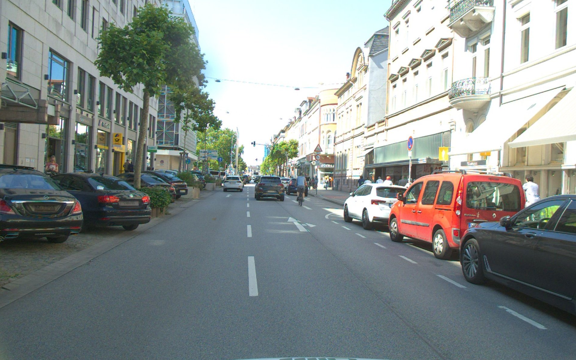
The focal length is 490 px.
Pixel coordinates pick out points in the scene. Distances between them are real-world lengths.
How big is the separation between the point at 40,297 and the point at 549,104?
18.5m

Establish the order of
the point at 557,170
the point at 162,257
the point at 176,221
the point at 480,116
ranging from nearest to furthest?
the point at 162,257, the point at 176,221, the point at 557,170, the point at 480,116

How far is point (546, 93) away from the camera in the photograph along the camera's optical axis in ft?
59.9

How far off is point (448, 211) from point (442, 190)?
1.84ft

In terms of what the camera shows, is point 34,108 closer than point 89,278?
No

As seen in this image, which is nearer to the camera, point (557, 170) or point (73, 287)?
point (73, 287)

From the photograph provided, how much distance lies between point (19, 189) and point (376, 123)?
37016mm

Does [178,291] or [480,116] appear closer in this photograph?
[178,291]

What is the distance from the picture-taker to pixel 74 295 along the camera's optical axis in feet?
20.4

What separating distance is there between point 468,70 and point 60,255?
2240 cm

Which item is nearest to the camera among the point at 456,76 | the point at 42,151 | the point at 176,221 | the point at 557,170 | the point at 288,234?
the point at 288,234

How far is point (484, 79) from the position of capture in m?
22.9

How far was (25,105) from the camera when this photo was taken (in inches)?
785

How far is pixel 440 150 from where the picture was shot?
2615 centimetres

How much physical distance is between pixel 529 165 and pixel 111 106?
3495cm

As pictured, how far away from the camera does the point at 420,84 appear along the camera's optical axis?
108 feet

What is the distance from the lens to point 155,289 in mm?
6504

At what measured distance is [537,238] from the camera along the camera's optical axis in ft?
19.8

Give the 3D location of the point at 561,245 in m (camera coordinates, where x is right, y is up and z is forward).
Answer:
(3.13, -0.71, 5.54)

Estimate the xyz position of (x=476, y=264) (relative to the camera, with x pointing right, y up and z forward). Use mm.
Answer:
(3018, -1293, 7767)

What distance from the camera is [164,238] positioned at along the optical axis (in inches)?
465

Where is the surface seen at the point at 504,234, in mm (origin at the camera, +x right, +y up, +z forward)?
(3044, -733, 6837)

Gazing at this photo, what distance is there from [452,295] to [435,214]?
4.12 metres
